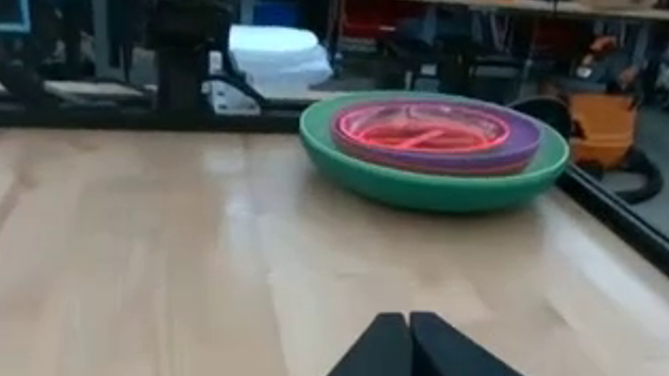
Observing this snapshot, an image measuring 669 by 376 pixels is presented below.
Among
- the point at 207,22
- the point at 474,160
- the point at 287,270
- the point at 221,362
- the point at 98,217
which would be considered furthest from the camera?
the point at 207,22

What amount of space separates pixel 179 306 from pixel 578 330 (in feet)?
0.697

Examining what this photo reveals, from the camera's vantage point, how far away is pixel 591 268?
0.426 meters

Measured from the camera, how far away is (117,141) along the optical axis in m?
0.532

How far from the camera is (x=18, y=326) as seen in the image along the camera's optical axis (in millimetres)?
325

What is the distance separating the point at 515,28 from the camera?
3146mm

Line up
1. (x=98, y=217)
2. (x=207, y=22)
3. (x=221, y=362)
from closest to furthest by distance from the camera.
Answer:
(x=221, y=362) < (x=98, y=217) < (x=207, y=22)

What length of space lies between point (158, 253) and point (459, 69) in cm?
270.0

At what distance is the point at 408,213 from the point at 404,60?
268.0 cm

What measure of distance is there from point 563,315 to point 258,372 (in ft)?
0.574

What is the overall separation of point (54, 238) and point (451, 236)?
24.5 cm

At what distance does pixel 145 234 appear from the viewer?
41.3 centimetres

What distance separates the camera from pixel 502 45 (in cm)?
310.6

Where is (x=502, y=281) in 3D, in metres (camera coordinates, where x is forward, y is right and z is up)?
(0.401, 0.099, -0.055)

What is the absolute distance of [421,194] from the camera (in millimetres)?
459

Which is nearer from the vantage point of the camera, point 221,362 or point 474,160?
point 221,362

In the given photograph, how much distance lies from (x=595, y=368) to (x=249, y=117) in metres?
0.349

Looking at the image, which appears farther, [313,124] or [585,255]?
[313,124]

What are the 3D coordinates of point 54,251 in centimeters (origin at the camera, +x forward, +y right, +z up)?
(38.6, -15.9, -3.6)

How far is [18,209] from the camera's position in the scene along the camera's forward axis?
1.389 feet

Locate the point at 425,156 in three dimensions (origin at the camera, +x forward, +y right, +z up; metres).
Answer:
(0.469, 0.062, 0.021)

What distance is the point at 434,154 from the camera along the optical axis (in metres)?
0.472
